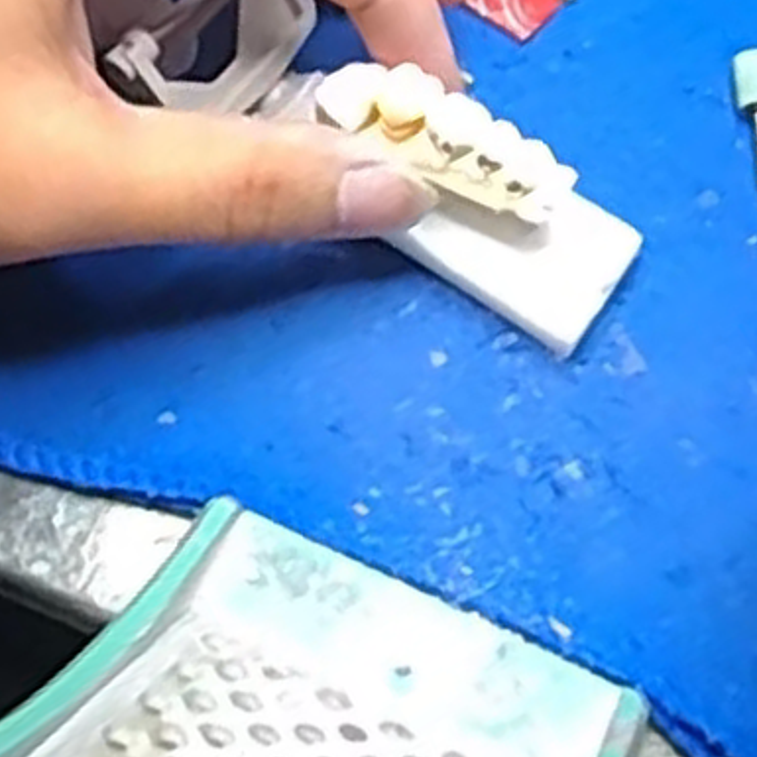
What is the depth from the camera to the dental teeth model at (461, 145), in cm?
23.7
